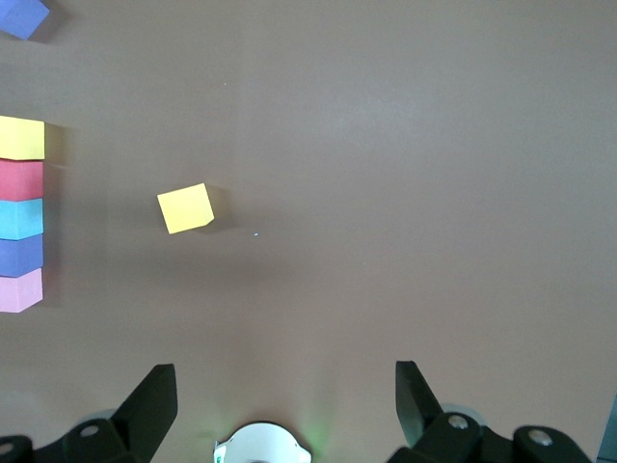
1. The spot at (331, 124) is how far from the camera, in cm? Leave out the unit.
60.8
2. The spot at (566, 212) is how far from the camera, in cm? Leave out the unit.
64.7
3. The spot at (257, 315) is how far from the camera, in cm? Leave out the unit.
67.7
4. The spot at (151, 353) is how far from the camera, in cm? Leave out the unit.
68.9
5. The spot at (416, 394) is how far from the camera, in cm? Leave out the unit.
12.3
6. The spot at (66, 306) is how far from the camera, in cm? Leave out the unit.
66.7
